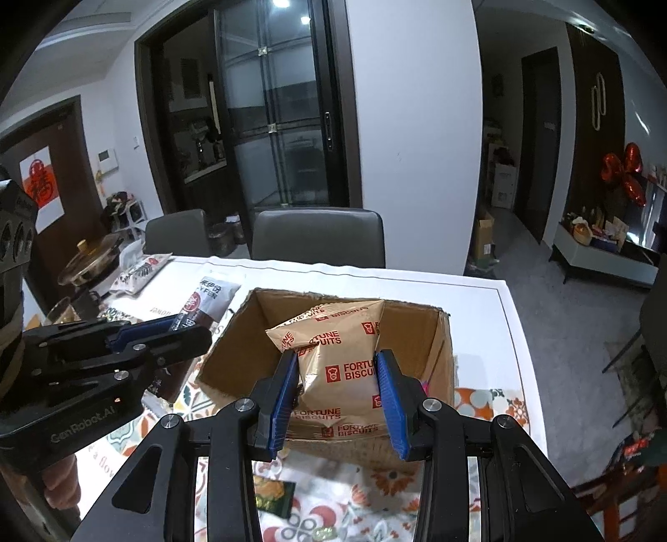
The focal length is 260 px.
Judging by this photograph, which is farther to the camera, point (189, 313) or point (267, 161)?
point (267, 161)

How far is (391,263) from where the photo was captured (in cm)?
146.9

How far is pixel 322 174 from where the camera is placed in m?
1.347

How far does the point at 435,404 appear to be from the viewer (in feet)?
0.252

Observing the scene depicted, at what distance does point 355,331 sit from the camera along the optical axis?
123 millimetres

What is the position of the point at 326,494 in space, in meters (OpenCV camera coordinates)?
(-0.013, 0.249, 0.234)

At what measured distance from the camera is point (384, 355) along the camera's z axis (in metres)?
0.114

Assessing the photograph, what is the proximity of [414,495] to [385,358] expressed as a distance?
0.828 ft

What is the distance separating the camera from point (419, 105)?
2.963 feet

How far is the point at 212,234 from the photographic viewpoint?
214.3 cm

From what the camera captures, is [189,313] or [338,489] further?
[338,489]

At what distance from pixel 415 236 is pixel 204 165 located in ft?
8.560

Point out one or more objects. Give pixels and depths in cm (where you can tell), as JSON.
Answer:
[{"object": "biscuit bag", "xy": [338, 359], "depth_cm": 11.5}, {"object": "cardboard box", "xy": [442, 363]}]

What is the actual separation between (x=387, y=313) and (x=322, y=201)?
1.298 meters

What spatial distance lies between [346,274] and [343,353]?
0.478m

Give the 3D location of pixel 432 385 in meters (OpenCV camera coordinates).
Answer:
(0.107, 0.111, 0.261)

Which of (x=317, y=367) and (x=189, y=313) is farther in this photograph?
(x=189, y=313)

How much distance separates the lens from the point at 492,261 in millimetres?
1317
